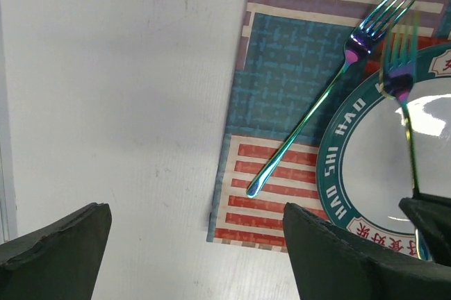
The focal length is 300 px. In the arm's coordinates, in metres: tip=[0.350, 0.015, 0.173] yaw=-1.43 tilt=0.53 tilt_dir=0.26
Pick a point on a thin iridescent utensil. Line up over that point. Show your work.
Thin iridescent utensil: at (400, 48)
Where the gripper would land: (206, 133)
Gap right in the image ≈ 0.161 m
Gap up in the image ≈ 0.079 m
Image right, in the arm's axes = (cos(yaw), sin(yaw)) = (cos(-1.43), sin(-1.43)) = (0.140, -0.990)
Image up, in the arm's axes = (-sin(yaw), cos(yaw)) = (0.990, 0.140)
Move = gap right × image right + gap up × image up = 0.161 × (0.140, -0.990) + 0.079 × (0.990, 0.140) = (0.101, -0.148) m
New position = tip + move = (0.350, 0.015) + (0.101, -0.148) = (0.451, -0.133) m
Length of the move = √(0.101² + (-0.148)²) = 0.179 m
Lined up already (within 0.02 m)? 0.179 ≥ 0.02, so no
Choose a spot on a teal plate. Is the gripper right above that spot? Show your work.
Teal plate: at (363, 185)
Where the gripper would land: (206, 133)
Gap right in the image ≈ 0.152 m
Gap up in the image ≈ -0.044 m
Image right, in the arm's axes = (cos(yaw), sin(yaw)) = (cos(-1.43), sin(-1.43)) = (0.140, -0.990)
Image up, in the arm's axes = (-sin(yaw), cos(yaw)) = (0.990, 0.140)
Move = gap right × image right + gap up × image up = 0.152 × (0.140, -0.990) + (-0.044) × (0.990, 0.140) = (-0.022, -0.157) m
New position = tip + move = (0.350, 0.015) + (-0.022, -0.157) = (0.328, -0.142) m
Length of the move = √((-0.022)² + (-0.157)²) = 0.159 m
Lined up (within 0.02 m)? 0.159 ≥ 0.02, so no
